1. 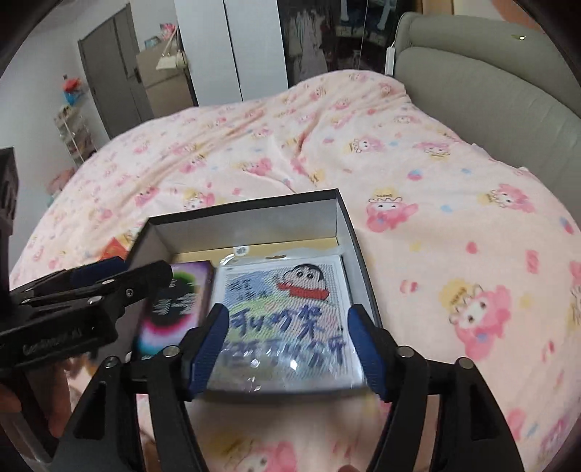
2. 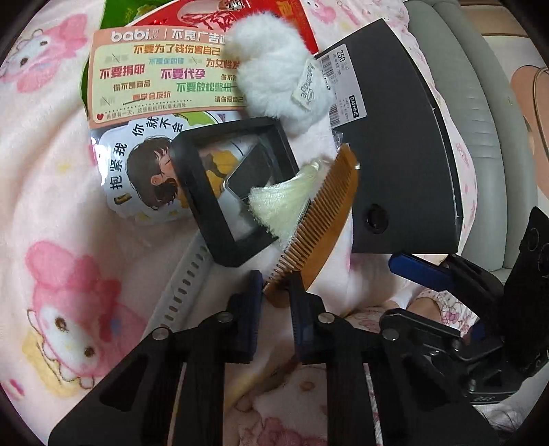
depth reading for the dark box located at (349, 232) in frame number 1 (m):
0.249
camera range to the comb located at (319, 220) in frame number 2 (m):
0.134
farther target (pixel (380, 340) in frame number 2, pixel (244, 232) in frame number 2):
pixel (244, 232) in frame number 2
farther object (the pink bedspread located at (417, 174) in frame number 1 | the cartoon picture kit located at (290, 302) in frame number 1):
pink bedspread
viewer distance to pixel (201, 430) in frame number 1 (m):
0.179
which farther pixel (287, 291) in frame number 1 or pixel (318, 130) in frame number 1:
pixel (318, 130) in frame number 1
